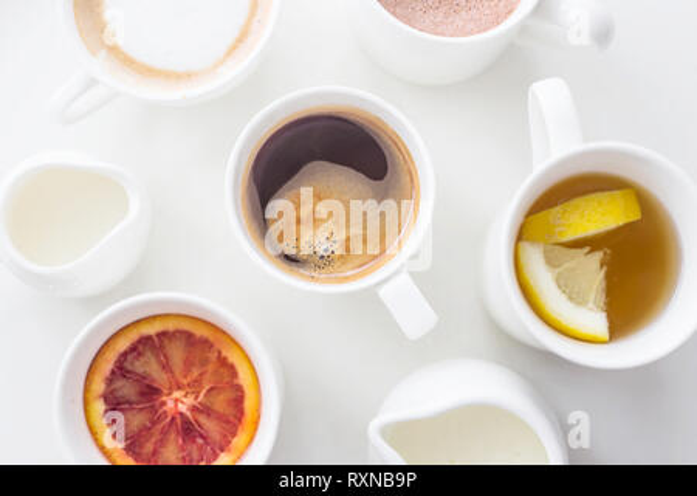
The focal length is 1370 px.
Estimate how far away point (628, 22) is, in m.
0.589
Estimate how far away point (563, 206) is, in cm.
53.5
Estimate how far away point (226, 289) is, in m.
0.582
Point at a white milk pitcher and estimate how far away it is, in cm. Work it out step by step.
Pixel: (465, 419)
Endpoints: (375, 417), (556, 420)
Span in the image = sqrt((556 - 375)^2 + (420 - 417)^2) = 181 px
Physical span: about 7.2 cm
Depth = focal length * physical span / span in the image = 1370 * 7.2 / 181 = 54.5 cm
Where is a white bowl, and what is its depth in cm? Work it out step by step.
Pixel: (133, 313)
Endpoints: (59, 374), (278, 366)
Span in the image = sqrt((278 - 59)^2 + (374 - 366)^2) = 219 px
Physical span: about 8.6 cm
Depth = focal length * physical span / span in the image = 1370 * 8.6 / 219 = 53.8 cm
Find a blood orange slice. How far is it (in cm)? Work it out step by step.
Pixel: (172, 394)
Endpoints: (84, 391), (259, 397)
Span in the image = sqrt((259 - 84)^2 + (397 - 391)^2) = 175 px
Physical span: about 7.0 cm
Depth = focal length * physical span / span in the image = 1370 * 7.0 / 175 = 54.8 cm
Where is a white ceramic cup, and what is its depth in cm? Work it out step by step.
Pixel: (395, 267)
Endpoints: (274, 103), (432, 326)
Span in the image = sqrt((432 - 274)^2 + (326 - 103)^2) = 273 px
Physical span: about 10.6 cm
Depth = focal length * physical span / span in the image = 1370 * 10.6 / 273 = 53.2 cm
